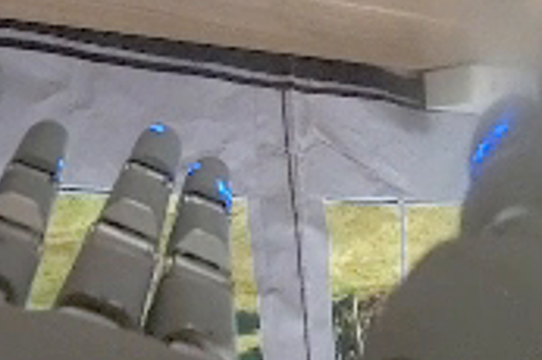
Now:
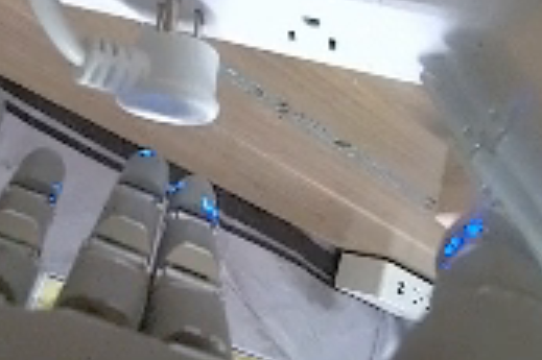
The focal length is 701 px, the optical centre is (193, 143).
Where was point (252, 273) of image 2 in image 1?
[342, 124]
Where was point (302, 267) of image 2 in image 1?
[389, 101]
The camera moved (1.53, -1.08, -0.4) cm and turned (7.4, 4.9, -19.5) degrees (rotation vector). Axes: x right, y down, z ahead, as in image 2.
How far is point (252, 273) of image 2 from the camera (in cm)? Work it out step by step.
In image 1: (342, 124)
Lens distortion: small, but non-square pixels can throw off triangulation
Estimated depth ≈ 79.9 cm
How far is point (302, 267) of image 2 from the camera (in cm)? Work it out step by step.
In image 1: (389, 101)
Lens distortion: small, but non-square pixels can throw off triangulation
Estimated depth ≈ 85.0 cm
